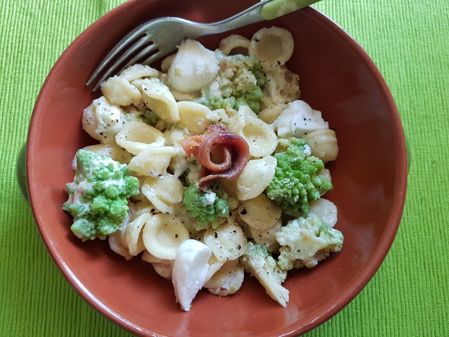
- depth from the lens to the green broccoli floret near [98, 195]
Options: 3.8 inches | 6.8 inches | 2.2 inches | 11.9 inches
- 11.9 inches
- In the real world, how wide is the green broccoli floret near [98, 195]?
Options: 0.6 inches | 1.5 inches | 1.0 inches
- 1.5 inches
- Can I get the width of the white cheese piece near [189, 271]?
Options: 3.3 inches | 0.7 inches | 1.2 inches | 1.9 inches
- 0.7 inches
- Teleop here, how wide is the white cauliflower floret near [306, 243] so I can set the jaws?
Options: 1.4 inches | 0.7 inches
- 1.4 inches
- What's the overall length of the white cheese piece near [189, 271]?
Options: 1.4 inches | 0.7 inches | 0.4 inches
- 1.4 inches
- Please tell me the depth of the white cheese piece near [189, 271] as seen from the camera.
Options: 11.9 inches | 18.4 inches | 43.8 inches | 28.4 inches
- 11.9 inches
